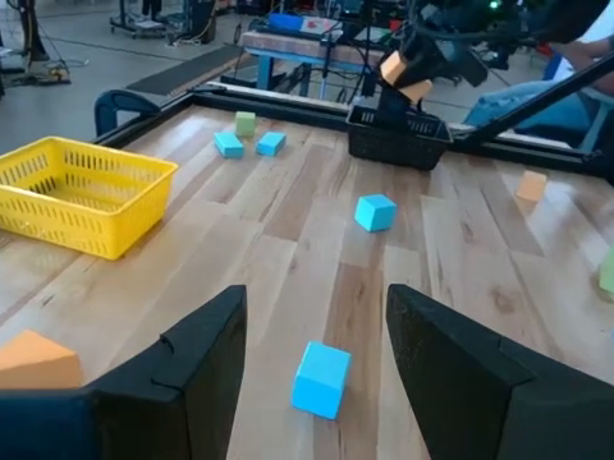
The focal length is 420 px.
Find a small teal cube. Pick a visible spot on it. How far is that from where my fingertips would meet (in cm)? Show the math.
Where the fingertips would meet: pixel (323, 306), depth: about 11.0 cm
Small teal cube: pixel (321, 376), depth: about 25.3 cm
Ahead = object depth - fingertip depth = 25.3 - 11.0 = 14.3 cm
Right of the fingertips: about 1.2 cm
Down from the fingertips: about 6.8 cm
Distance = sqrt(ahead^2 + right^2 + down^2) = sqrt(14.3^2 + 1.2^2 + 6.8^2) = 15.9 cm
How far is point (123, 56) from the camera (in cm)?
523.3
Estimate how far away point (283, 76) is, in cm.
276.4
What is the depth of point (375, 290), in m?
0.38
